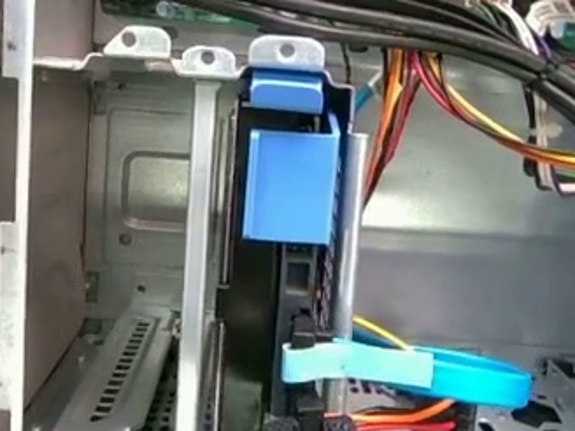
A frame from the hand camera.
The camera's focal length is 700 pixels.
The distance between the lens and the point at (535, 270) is 33.7 cm.
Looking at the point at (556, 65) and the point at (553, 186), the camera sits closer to the point at (556, 65).
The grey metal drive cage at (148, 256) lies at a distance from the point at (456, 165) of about 15.0 cm.
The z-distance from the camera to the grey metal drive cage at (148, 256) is 32.4 cm.
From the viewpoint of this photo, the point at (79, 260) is 30.1 cm away.
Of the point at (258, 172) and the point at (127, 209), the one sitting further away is the point at (127, 209).
